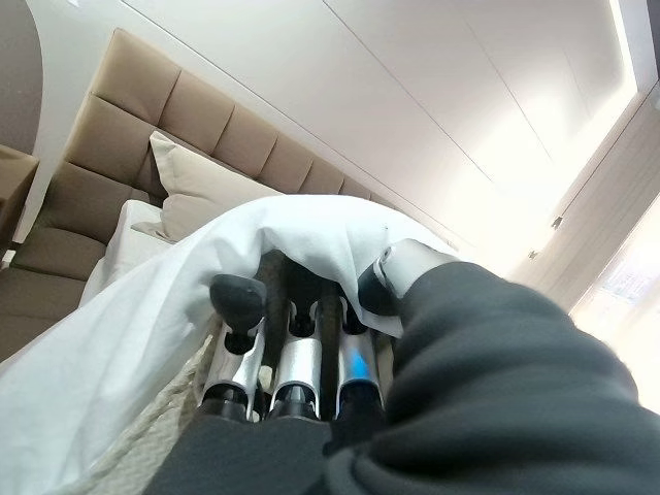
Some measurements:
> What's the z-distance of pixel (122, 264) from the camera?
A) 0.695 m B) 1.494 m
A
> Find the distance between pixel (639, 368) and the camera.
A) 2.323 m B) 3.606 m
A
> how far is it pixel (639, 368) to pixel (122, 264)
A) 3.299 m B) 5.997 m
A
